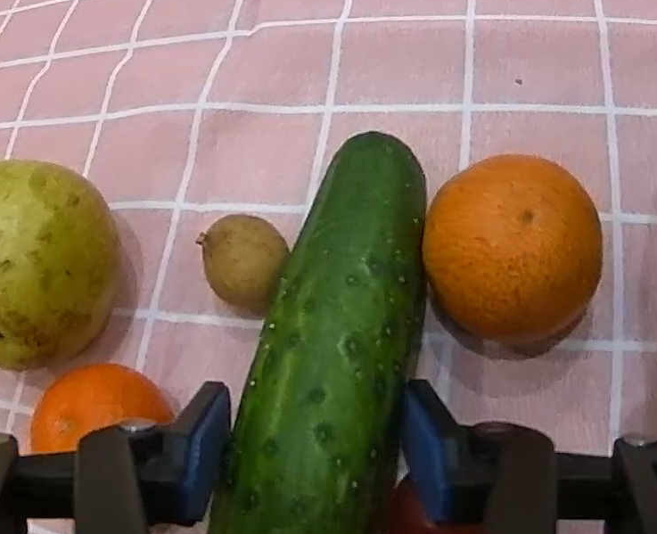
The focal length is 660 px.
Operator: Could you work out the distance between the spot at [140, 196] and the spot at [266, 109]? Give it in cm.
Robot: 5.4 centimetres.
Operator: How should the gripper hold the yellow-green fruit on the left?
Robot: Gently, to avoid bruising it
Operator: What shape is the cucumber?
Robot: It is long and roughly cylindrical, with a rounded end.
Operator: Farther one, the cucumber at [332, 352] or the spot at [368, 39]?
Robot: The spot at [368, 39].
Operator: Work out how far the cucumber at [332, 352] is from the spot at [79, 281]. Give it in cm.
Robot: 8.7 centimetres.
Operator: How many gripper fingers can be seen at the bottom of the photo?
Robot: Two
